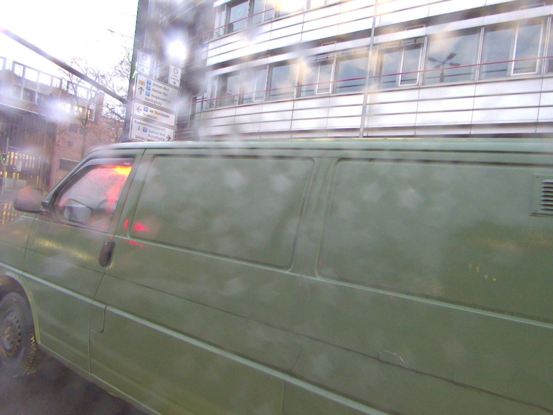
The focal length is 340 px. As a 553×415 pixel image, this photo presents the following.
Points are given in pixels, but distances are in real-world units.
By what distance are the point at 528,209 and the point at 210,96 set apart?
1531 mm

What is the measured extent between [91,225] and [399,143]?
2384mm

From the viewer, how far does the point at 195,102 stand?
6.54 ft

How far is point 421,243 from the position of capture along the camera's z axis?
3.89 ft

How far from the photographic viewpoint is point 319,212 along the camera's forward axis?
1.40m

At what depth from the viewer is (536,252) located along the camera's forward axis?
3.78 ft

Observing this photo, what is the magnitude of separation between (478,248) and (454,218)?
119 mm

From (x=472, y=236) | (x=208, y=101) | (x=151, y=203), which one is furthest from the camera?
(x=151, y=203)

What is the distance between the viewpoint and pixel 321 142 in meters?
1.68

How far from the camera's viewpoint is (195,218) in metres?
1.72

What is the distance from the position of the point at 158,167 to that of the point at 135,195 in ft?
0.72

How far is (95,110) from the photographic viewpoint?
14.7 meters

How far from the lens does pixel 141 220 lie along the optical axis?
2.03m

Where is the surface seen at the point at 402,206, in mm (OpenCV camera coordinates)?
(450, -2, 1236)

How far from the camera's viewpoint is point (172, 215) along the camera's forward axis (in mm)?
1886

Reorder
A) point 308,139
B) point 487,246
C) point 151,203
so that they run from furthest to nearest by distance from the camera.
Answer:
1. point 151,203
2. point 308,139
3. point 487,246

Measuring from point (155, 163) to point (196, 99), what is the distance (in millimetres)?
479

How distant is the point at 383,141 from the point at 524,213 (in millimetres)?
610

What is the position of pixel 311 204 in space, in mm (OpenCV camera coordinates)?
(145, -13, 1412)

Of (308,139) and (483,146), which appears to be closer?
(483,146)

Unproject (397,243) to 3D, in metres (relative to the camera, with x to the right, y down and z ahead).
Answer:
(0.47, 0.13, 1.32)

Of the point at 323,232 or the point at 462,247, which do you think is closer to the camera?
the point at 462,247
